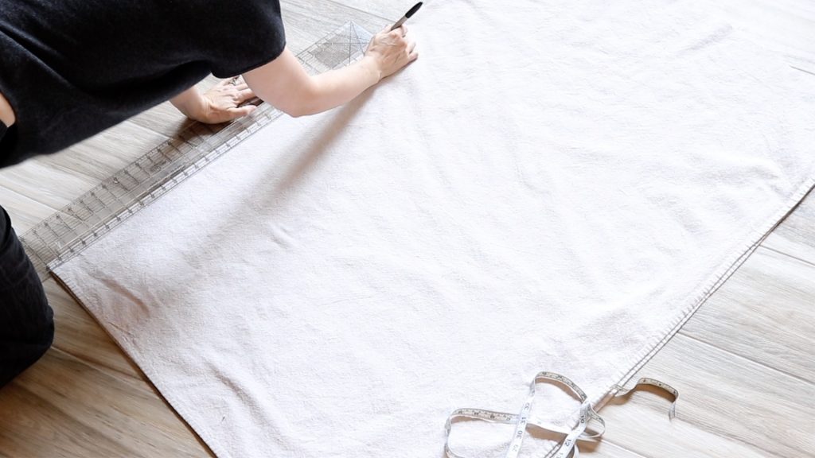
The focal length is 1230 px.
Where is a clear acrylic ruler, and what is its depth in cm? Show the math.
Position in the image: (167, 166)
Endpoints: (30, 257), (368, 32)
Size in pixels = √((368 − 30)² + (257 − 32)²) = 406 px
Real size ≈ 54.0 cm
Depth = focal length × real size / size in pixels = 1230 × 54.0 / 406 = 163.6 cm
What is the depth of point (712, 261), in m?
1.529
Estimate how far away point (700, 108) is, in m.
1.650
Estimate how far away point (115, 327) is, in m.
1.520
